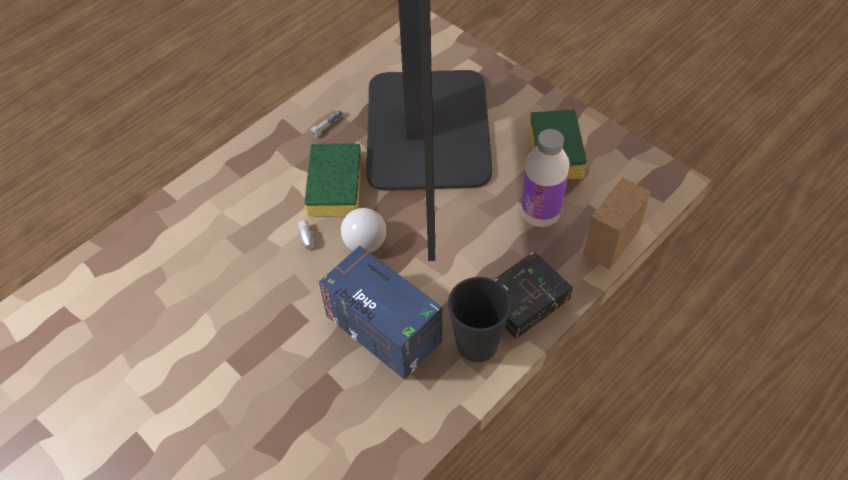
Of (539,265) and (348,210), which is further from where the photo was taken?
(348,210)

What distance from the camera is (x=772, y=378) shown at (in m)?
1.630

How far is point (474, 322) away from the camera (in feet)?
3.310

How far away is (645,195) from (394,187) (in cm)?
32.5

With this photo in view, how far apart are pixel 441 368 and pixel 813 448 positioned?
0.912 metres

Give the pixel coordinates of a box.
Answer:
(382,311)

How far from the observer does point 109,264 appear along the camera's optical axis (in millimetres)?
1086

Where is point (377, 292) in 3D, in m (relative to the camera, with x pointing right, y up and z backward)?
(-0.052, -0.059, -0.958)

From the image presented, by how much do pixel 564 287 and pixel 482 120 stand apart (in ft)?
0.997

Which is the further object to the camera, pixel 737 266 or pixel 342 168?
pixel 737 266

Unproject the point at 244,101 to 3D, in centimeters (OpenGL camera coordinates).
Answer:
(-44.0, 33.9, -209.5)

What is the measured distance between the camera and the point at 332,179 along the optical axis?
3.677 feet

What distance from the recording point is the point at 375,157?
1.167 m

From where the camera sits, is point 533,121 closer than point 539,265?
No

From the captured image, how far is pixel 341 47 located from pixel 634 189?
4.362ft

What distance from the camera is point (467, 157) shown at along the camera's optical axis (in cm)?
116.3

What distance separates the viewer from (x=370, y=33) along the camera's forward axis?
222.9 cm

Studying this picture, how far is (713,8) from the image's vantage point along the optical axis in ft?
7.397
